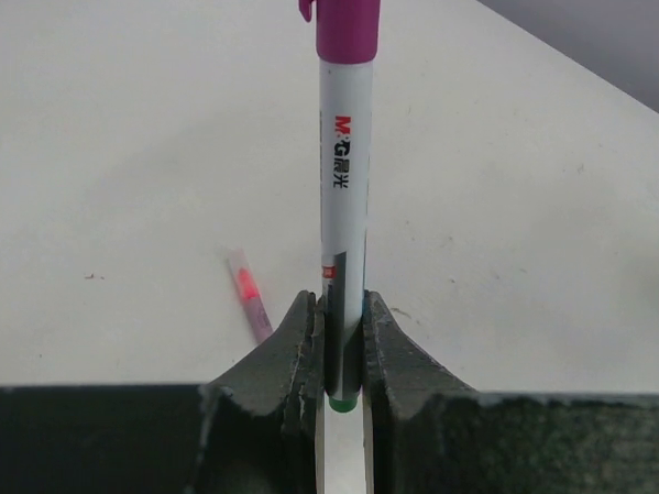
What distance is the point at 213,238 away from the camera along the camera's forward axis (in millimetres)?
359

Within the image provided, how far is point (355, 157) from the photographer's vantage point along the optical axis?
0.096m

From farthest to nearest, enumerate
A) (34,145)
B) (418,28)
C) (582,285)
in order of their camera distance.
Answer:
(418,28), (582,285), (34,145)

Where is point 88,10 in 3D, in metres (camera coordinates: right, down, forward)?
(-0.230, -0.226, 0.461)

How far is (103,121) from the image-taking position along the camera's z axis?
1.293ft

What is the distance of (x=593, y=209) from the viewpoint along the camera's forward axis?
0.467 m

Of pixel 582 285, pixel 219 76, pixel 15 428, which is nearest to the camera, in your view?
pixel 15 428

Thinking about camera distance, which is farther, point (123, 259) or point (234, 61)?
point (234, 61)

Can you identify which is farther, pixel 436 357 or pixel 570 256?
pixel 570 256

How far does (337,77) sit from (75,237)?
1.003 feet

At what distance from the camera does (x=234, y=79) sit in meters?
0.454

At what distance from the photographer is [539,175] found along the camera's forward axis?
47.6cm

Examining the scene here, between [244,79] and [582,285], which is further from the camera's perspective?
[244,79]

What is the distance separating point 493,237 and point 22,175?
37.6 cm

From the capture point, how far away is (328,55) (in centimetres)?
8.6

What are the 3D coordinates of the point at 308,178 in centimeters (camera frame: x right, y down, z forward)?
(-1.7, -5.8, 40.8)

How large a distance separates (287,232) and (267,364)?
0.286 m

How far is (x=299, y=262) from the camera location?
36.3cm

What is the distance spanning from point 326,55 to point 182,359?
0.261 m

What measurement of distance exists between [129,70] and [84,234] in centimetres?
17.5

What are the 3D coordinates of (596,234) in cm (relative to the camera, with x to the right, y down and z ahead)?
(26.0, -1.2, 45.0)

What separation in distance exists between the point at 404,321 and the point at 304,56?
0.302 meters

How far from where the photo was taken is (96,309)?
0.313 metres
